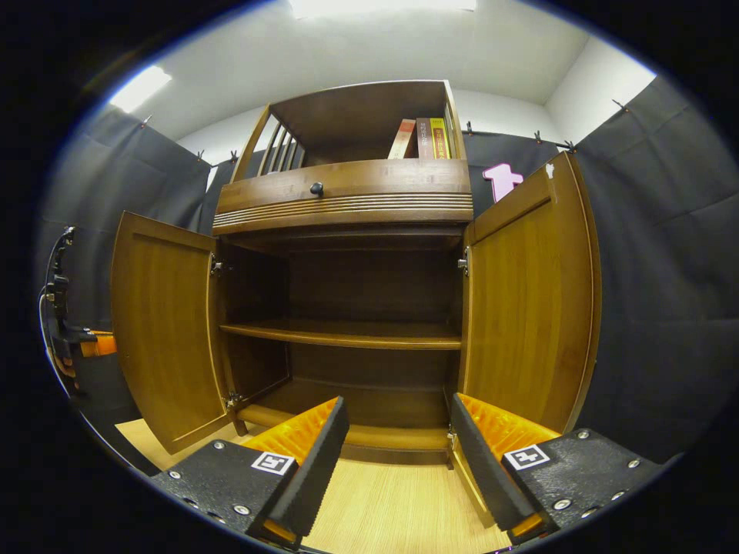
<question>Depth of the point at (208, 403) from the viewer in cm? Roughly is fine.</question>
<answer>Approximately 44 cm.</answer>
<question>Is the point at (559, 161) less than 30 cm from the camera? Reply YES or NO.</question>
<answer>YES.</answer>
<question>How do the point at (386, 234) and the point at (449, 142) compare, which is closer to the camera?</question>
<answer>The point at (386, 234) is nearer.</answer>
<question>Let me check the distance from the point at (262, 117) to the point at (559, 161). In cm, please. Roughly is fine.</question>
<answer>85 cm or so.</answer>
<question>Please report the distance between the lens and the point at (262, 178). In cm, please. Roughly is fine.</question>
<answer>49 cm or so.</answer>
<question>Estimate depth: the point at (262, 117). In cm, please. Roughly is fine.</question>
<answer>About 59 cm from the camera.</answer>
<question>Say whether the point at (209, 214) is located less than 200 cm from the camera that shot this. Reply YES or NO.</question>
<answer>YES.</answer>
